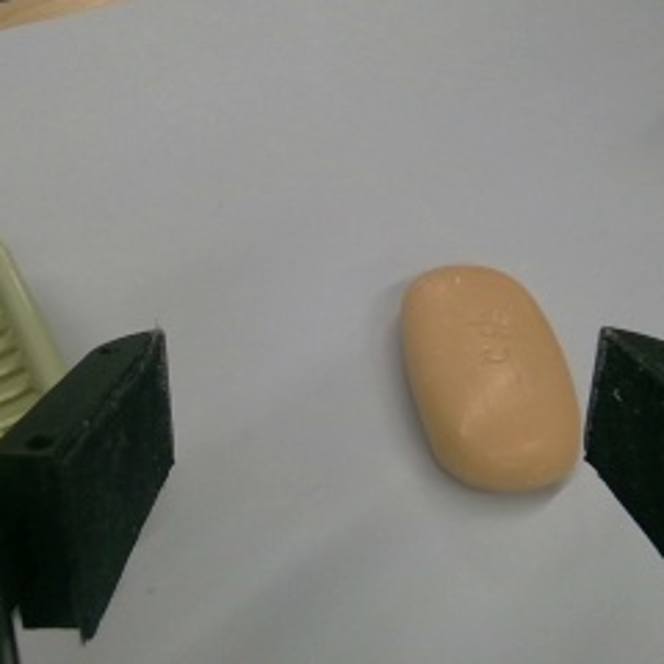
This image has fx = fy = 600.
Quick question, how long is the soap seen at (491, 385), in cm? Best guess, 8.6 centimeters.
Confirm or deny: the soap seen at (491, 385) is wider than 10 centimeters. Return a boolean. False
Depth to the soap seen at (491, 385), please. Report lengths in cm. I'd estimate 19.7 centimeters.
